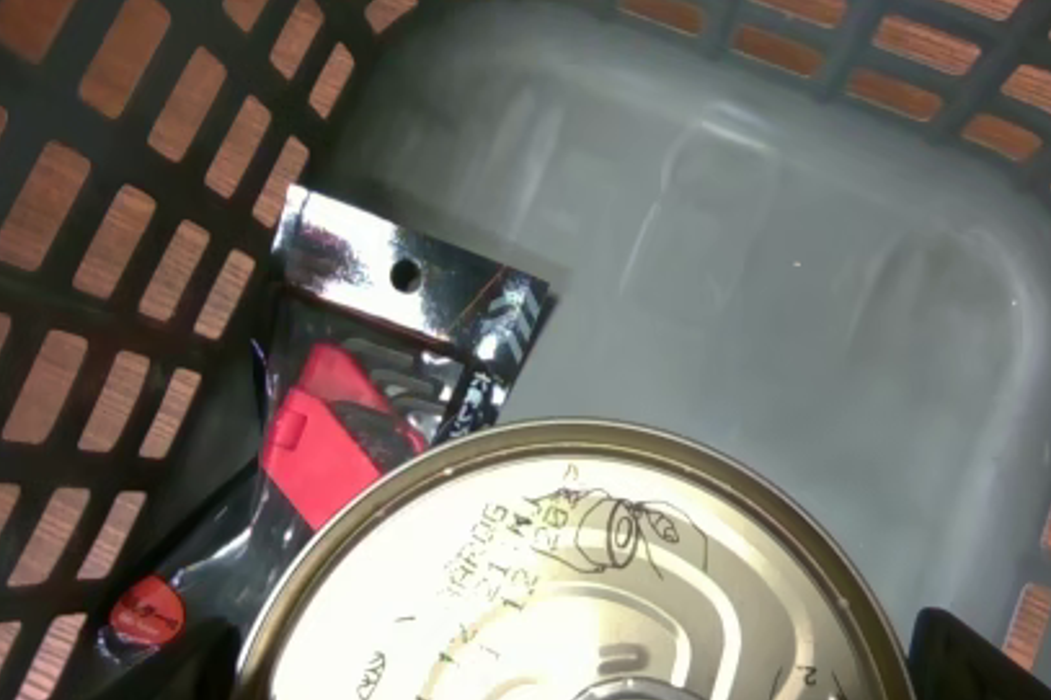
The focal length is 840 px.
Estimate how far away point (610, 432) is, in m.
0.091
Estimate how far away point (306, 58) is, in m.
0.234
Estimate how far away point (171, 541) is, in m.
0.232
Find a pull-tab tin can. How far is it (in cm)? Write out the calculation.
Pixel: (569, 556)
Opposite edges: (259, 625), (887, 625)
Apparent size = 887 - 259 = 628 px
Actual size ≈ 6.4 cm
Depth = focal length × actual size / apparent size = 840 × 6.4 / 628 = 8.6 cm
